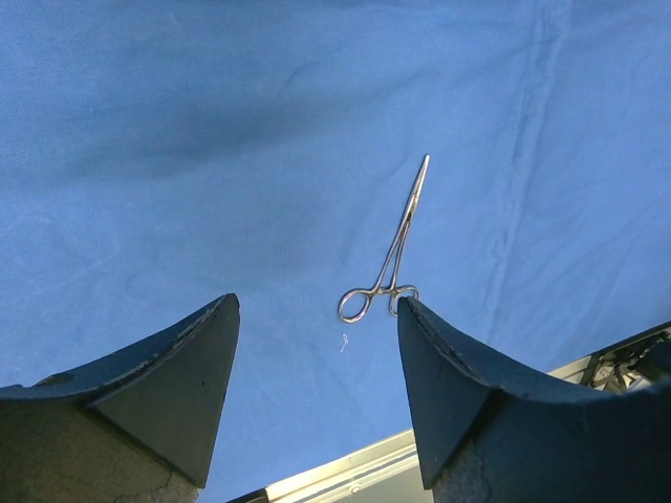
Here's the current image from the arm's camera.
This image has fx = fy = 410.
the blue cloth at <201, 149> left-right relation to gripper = Left.
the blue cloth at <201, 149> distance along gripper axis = 8.3 cm.
